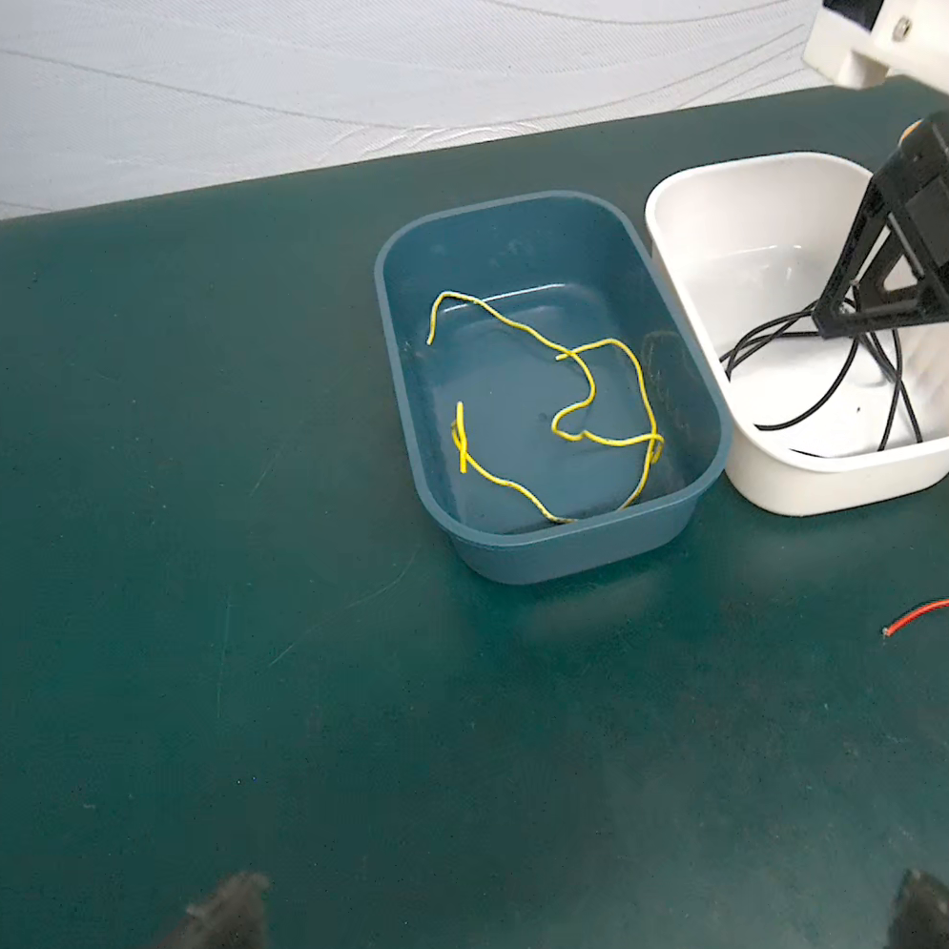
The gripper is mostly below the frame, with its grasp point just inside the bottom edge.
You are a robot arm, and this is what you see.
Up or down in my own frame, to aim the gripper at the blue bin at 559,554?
down

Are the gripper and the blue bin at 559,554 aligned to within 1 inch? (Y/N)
N

